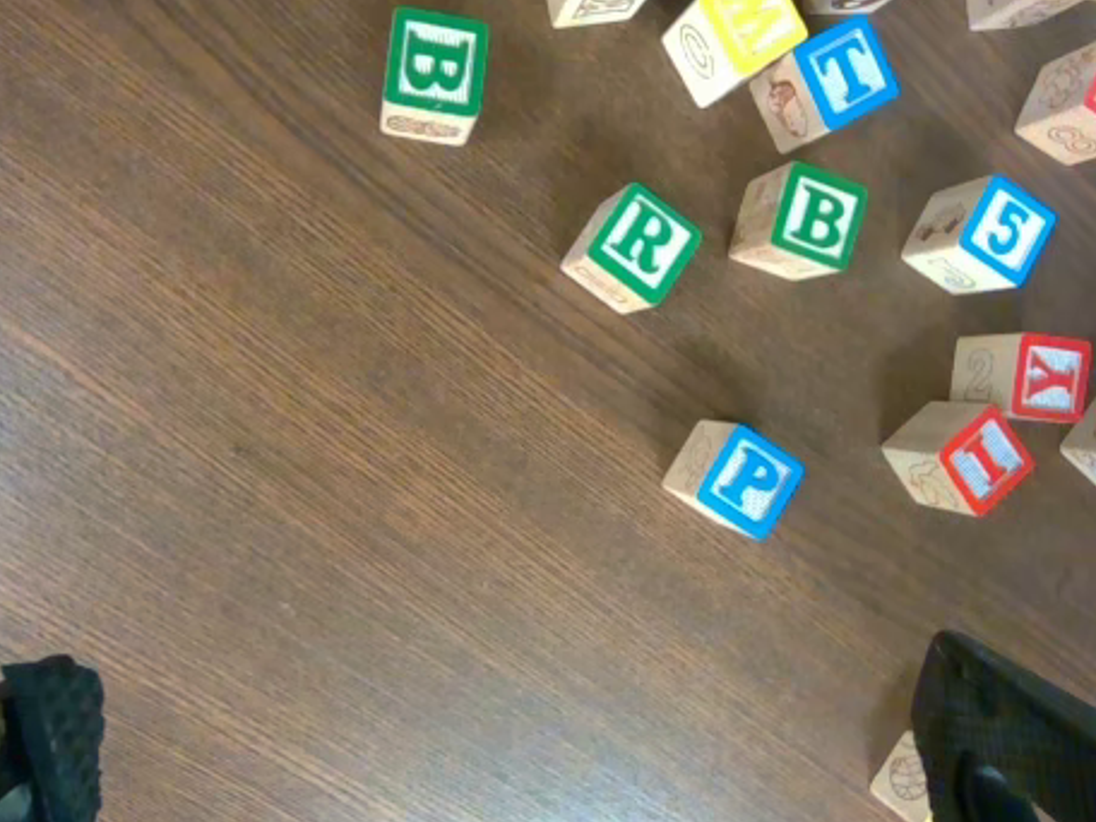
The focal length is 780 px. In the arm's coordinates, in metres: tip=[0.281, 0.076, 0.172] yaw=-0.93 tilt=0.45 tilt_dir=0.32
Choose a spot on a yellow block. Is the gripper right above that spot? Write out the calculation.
Yellow block: at (741, 25)
Where the gripper would land: (401, 499)
Offset right in the image ≈ 0.110 m
Offset up in the image ≈ 0.160 m
Image right, in the arm's axes = (cos(yaw), sin(yaw)) = (cos(-0.93), sin(-0.93)) = (0.598, -0.802)
Image up, in the arm's axes = (-sin(yaw), cos(yaw)) = (0.802, 0.598)
Move = offset right × image right + offset up × image up = 0.110 × (0.598, -0.802) + 0.160 × (0.802, 0.598) = (0.194, 0.007) m
Target = tip + move = (0.281, 0.076) + (0.194, 0.007) = (0.475, 0.083) m
Distance to move = √(0.194² + 0.007²) = 0.194 m
Lined up (within 0.02 m)? 0.194 ≥ 0.02, so no
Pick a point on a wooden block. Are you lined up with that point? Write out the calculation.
Wooden block: at (981, 229)
Where the gripper would land: (401, 499)
Offset right in the image ≈ 0.202 m
Offset up in the image ≈ 0.097 m
Image right, in the arm's axes = (cos(yaw), sin(yaw)) = (cos(-0.93), sin(-0.93)) = (0.598, -0.802)
Image up, in the arm's axes = (-sin(yaw), cos(yaw)) = (0.802, 0.598)
Move = offset right × image right + offset up × image up = 0.202 × (0.598, -0.802) + 0.097 × (0.802, 0.598) = (0.199, -0.104) m
Target = tip + move = (0.281, 0.076) + (0.199, -0.104) = (0.480, -0.028) m
Distance to move = √(0.199² + (-0.104)²) = 0.225 m
Lined up (within 0.02 m)? 0.225 ≥ 0.02, so no
